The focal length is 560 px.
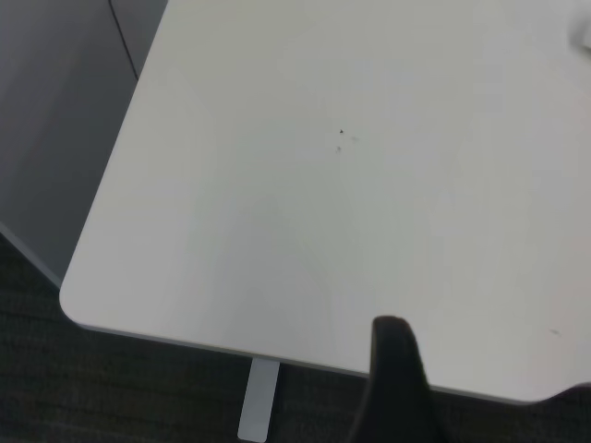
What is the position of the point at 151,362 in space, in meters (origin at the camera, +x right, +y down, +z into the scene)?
(-0.363, 0.326, 1.379)

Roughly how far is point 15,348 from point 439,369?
1250 mm

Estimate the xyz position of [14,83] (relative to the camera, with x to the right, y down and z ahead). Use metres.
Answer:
(-0.408, -0.206, 0.811)

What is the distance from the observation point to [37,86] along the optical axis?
86.3 cm

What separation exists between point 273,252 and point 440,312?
15.5 cm

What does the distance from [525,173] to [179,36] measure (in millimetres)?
393

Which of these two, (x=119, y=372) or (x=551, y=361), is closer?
(x=551, y=361)

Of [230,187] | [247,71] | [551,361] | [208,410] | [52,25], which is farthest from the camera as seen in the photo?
[208,410]

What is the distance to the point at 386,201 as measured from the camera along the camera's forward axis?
53.5 cm

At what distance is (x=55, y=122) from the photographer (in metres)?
0.933

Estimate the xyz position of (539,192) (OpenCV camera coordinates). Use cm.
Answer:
(22.5, -3.4, 53.9)

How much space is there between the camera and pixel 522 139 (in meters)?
0.566

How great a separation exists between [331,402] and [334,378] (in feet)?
0.184

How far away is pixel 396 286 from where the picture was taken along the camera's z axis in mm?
497

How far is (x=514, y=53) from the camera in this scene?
61.5cm

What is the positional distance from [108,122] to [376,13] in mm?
637

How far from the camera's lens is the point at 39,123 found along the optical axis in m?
0.891

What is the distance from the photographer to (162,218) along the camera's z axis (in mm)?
527

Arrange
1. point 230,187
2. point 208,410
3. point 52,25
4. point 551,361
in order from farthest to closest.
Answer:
point 208,410
point 52,25
point 230,187
point 551,361

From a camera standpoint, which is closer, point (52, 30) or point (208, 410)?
point (52, 30)

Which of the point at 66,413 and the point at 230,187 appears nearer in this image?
the point at 230,187

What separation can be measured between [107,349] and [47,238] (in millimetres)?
482

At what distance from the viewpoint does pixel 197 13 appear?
643mm
